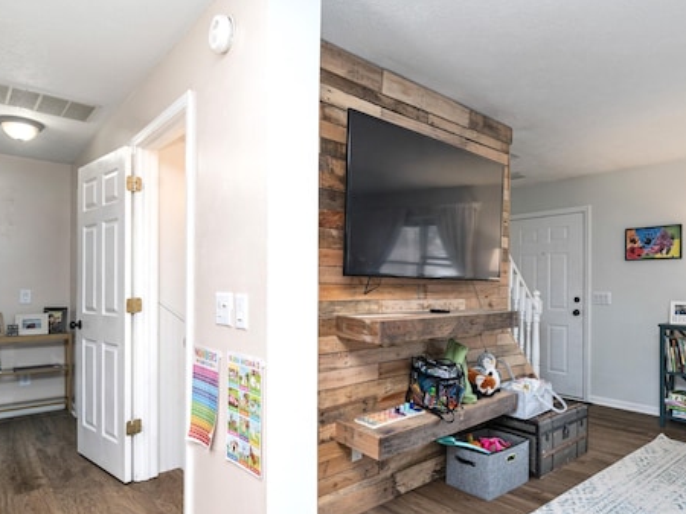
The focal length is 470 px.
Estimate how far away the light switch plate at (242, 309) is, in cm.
173.8
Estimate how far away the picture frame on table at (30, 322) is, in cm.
415.6
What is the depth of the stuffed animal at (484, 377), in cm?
271.5
